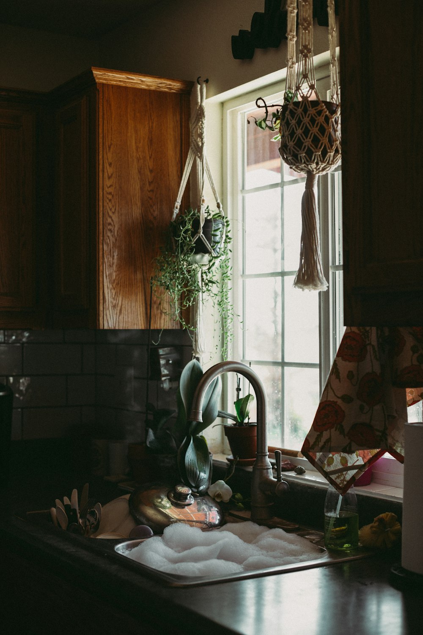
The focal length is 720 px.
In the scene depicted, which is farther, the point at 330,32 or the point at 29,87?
the point at 29,87

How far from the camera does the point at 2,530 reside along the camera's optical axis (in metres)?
1.86

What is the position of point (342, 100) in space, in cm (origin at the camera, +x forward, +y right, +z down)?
(125, 23, -38)

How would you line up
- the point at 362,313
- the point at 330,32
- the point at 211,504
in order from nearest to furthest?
1. the point at 362,313
2. the point at 330,32
3. the point at 211,504

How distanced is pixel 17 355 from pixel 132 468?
32.0 inches

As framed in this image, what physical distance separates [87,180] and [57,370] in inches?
38.1

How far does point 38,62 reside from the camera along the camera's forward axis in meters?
3.01

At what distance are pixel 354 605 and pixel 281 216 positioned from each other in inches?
53.5

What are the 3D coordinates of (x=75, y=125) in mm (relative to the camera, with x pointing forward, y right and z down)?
(2520, -475, -673)

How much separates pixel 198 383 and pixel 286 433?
434 millimetres

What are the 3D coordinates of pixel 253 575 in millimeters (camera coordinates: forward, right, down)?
(1487, 86, 532)

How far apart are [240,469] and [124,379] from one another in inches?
33.4

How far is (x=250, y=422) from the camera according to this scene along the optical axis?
7.70 feet

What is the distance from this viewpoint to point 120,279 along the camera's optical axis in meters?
2.41

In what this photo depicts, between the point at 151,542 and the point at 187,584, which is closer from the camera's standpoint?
the point at 187,584

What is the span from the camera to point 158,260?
8.02 ft

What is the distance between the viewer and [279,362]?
92.3 inches

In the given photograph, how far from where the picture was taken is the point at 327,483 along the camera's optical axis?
1.97 meters

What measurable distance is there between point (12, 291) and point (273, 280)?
0.98 metres

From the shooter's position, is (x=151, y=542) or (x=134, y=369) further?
(x=134, y=369)

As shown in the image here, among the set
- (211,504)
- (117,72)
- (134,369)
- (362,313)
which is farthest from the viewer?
(134,369)

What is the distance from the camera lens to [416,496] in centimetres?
142

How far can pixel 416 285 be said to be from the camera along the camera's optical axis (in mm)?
1103
